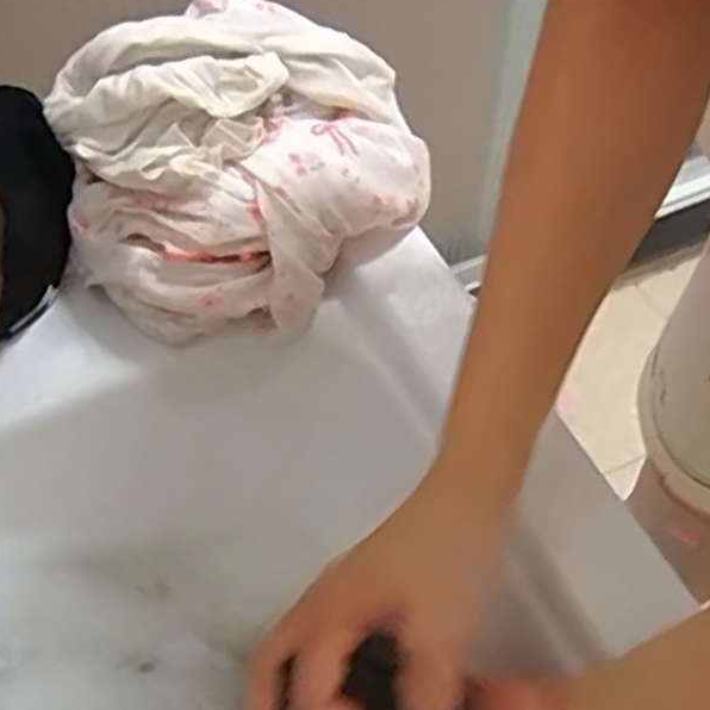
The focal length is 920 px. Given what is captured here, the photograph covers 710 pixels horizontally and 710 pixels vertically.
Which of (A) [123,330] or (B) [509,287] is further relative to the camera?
(A) [123,330]

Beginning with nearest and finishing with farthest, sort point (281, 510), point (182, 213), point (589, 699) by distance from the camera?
point (589, 699)
point (182, 213)
point (281, 510)

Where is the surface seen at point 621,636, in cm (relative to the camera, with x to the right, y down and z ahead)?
(12.1, 12.9, 41.9)

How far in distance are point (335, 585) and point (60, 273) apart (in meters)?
0.276

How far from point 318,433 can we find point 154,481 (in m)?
0.101

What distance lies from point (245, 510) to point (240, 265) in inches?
5.70

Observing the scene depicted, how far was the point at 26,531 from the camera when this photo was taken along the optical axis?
0.521 meters

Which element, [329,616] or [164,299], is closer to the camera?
[329,616]

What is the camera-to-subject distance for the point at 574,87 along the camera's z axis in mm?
382

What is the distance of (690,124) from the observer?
0.401m

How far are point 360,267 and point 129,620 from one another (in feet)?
0.805

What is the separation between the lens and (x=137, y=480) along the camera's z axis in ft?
1.766

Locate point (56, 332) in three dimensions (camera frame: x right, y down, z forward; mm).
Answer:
(-178, -13, 549)

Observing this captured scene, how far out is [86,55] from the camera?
0.498 m

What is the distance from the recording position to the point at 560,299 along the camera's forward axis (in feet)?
1.299

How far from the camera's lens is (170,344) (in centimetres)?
53.7

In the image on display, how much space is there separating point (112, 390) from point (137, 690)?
168 millimetres

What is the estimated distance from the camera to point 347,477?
1.790 ft

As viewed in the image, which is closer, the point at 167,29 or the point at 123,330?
the point at 167,29

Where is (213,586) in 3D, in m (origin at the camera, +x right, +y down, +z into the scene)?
(-0.081, 0.133, 0.528)

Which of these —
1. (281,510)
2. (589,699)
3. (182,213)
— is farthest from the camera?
(281,510)

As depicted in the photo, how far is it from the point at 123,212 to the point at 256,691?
0.261m

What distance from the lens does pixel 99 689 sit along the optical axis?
500 millimetres
